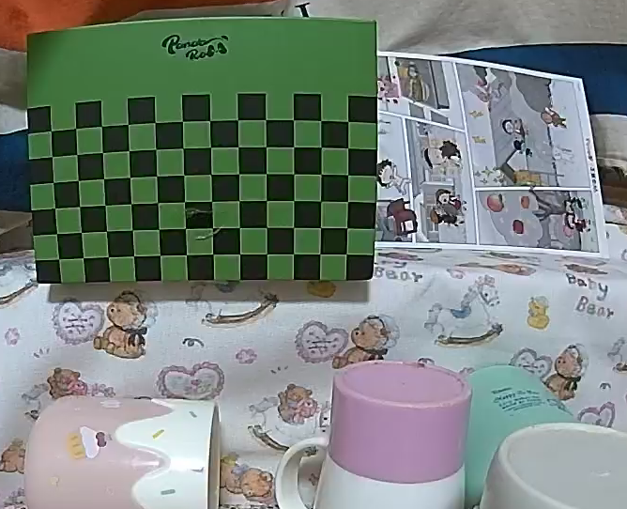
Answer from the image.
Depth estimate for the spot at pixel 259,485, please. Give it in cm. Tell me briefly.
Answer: Somewhere near 32.3 cm.
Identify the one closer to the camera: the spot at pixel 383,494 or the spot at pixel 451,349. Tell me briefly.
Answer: That's the spot at pixel 383,494.
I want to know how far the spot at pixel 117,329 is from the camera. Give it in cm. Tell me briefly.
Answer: Maybe 29.9 cm.
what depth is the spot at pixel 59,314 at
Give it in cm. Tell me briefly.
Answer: Around 29.3 cm.
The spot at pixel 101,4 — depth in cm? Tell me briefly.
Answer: The camera is 33.2 cm from the spot at pixel 101,4.
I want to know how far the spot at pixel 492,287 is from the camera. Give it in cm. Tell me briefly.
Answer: Maybe 32.6 cm.
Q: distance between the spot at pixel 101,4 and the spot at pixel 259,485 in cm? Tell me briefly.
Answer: Looks like 31.9 cm.
